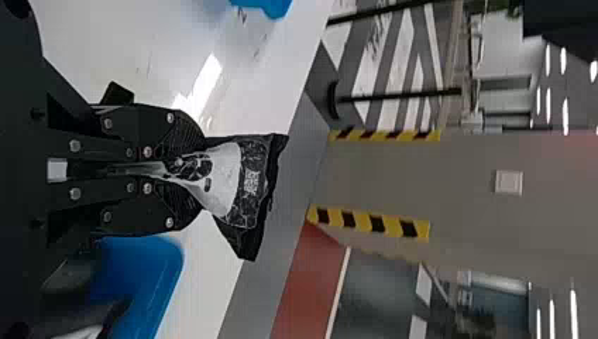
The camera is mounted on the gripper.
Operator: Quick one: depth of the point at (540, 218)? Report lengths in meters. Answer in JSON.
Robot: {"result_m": 1.482}
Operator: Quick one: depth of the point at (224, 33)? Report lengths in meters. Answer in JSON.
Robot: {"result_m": 0.423}
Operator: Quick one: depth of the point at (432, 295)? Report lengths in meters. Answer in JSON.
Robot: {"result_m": 7.043}
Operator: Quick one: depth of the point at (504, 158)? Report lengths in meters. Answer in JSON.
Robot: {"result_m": 1.694}
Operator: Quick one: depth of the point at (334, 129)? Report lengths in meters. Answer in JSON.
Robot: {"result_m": 2.424}
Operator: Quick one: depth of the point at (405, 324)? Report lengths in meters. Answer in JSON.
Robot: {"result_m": 4.898}
